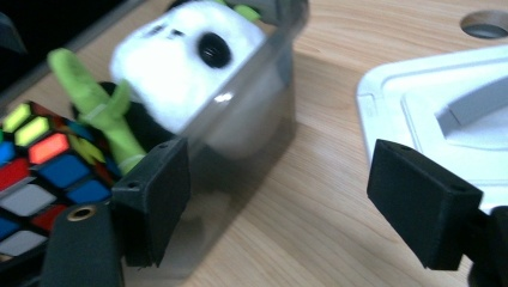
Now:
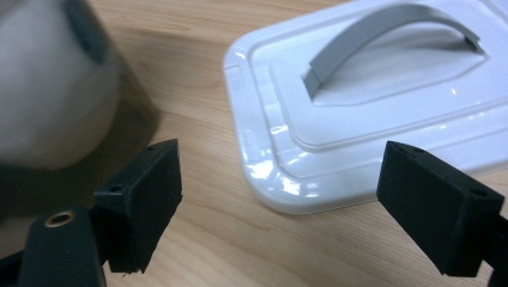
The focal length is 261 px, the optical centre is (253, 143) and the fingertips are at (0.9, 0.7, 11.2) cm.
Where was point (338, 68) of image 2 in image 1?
[484, 115]
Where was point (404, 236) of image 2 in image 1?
out of view
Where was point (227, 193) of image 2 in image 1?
[357, 203]
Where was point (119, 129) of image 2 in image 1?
[276, 135]
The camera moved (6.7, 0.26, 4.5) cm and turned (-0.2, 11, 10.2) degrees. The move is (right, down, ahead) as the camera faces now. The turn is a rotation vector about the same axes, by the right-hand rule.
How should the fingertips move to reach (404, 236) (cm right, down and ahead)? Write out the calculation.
Match in image 1: out of view, so can't triangulate
Depth by eye ≈ 14.4 cm
Right of the camera = (x - centre x) · depth / focal length = (404 - 253) · 14.4 / 261 = 8.3 cm
Down from the camera = (y - centre y) · depth / focal length = (236 - 143) · 14.4 / 261 = 5.1 cm
From the fingertips = (right, down, depth) - fingertips = (8.3, 5.1, 14.4) - (0.9, 0.7, 11.2) = (7.4, 4.4, 3.2) cm
Between the fingers? no
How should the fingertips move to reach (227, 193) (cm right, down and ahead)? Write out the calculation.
Match in image 1: (357, 203)
Lens distortion: small
With the camera's turn undone = (357, 203) rotated by (0.2, -11, -10.2) degrees = (311, 185)
Parallax in x = 311 - 227 = 84 px
Pixels from centre = 311 - 253 = 58 px
Depth = (focal length · move right - pixels from centre · move ahead) / parallax = (261 · 6.7 - 58 · 4.5) / 84 = (1748.7 - 261) / 84 = 1487.7 / 84 = 17.7 cm
Right of the camera = (x - centre x) · depth / focal length = (227 - 253) · 17.7 / 261 = -1.8 cm
Down from the camera = (y - centre y) · depth / focal length = (193 - 143) · 17.7 / 261 = 3.4 cm
From the fingertips = (right, down, depth) - fingertips = (-1.8, 3.4, 17.7) - (0.9, 0.7, 11.2) = (-2.7, 2.7, 6.5) cm
Between the fingers? no
